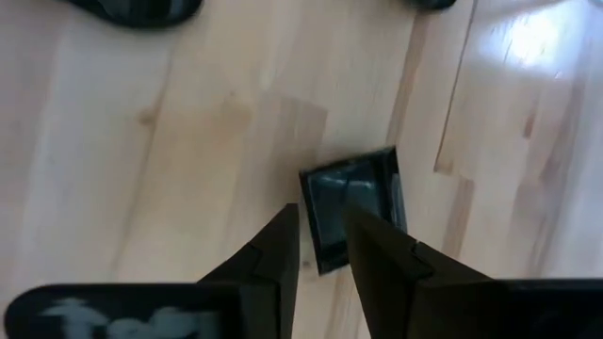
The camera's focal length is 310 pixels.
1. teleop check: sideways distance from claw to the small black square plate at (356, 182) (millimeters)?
Right: 22 mm
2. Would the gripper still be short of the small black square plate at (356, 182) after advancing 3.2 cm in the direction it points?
Yep
